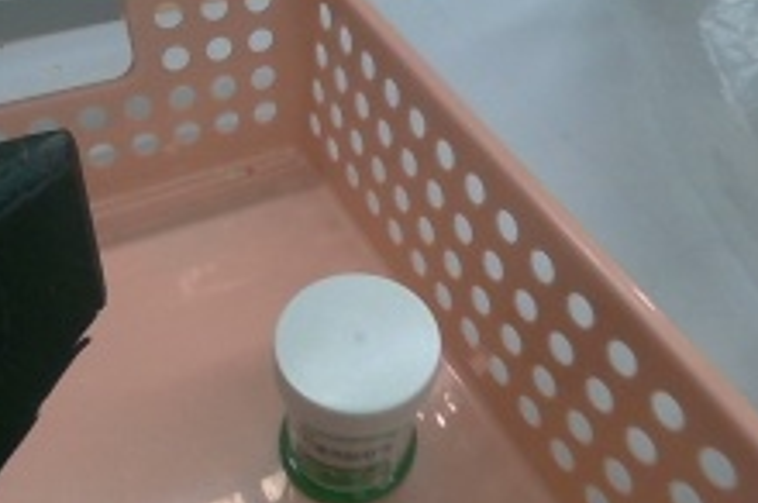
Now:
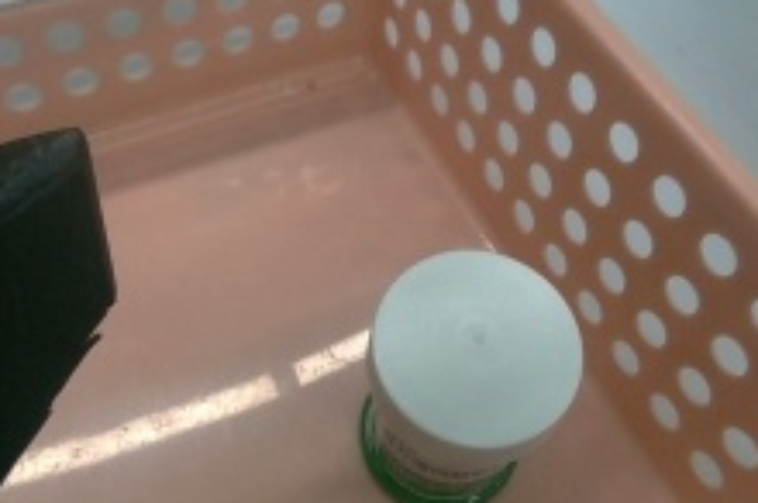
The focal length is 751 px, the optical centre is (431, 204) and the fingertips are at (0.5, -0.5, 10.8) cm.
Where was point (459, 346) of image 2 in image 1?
[342, 342]
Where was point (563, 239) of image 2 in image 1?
[446, 276]
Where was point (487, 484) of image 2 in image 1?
[387, 474]
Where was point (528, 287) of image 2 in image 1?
[397, 297]
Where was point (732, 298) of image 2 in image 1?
[555, 299]
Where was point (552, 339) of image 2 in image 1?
[417, 334]
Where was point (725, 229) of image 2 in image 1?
[544, 246]
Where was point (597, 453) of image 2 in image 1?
[486, 455]
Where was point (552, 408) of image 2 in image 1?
[416, 381]
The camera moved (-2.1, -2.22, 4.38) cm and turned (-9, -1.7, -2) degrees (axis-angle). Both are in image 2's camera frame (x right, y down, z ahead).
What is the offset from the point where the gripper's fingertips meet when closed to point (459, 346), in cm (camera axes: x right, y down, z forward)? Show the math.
Same point in image 1: (342, 342)
Lens distortion: small
With the camera's turn undone = (342, 342) rotated by (9, 1.7, 2) degrees = (363, 220)
Shift in y = 220 - 346 = -126 px
Pixels from centre = 220 - 204 = 16 px
Depth = (focal length * move down - pixels from centre * move ahead) / shift = (751 * (-2.22) - 16 * 4.38) / (-126) = (-1667.22 - 70.08) / (-126) = -1737.3 / (-126) = 13.8 cm
Right of the camera = (x - centre x) * depth / focal length = (459 - 431) * 13.8 / 751 = 0.5 cm
Down from the camera = (y - centre y) * depth / focal length = (346 - 204) * 13.8 / 751 = 2.6 cm
From the fingertips = (right, down, depth) - fingertips = (0.5, 2.6, 13.8) - (0.5, -0.5, 10.8) = (0.0, 3.1, 3.0) cm
Is that point where the fingertips would close? no
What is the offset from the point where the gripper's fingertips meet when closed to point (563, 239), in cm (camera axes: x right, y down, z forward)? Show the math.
Same point in image 1: (446, 276)
Lens distortion: small
With the camera's turn undone = (446, 276) rotated by (9, 1.7, 2) degrees = (468, 159)
Shift in x = 468 - 563 = -95 px
Pixels from centre = 468 - 431 = 37 px
Depth = (focal length * move right - pixels from centre * move ahead) / shift = (751 * (-2.1) - 37 * 4.38) / (-95) = (-1577.1 - 162.06) / (-95) = -1739.16 / (-95) = 18.3 cm
Right of the camera = (x - centre x) * depth / focal length = (563 - 431) * 18.3 / 751 = 3.2 cm
Down from the camera = (y - centre y) * depth / focal length = (239 - 204) * 18.3 / 751 = 0.9 cm
From the fingertips = (right, down, depth) - fingertips = (3.2, 0.9, 18.3) - (0.5, -0.5, 10.8) = (2.7, 1.4, 7.5) cm
Is that point where the fingertips would close? no
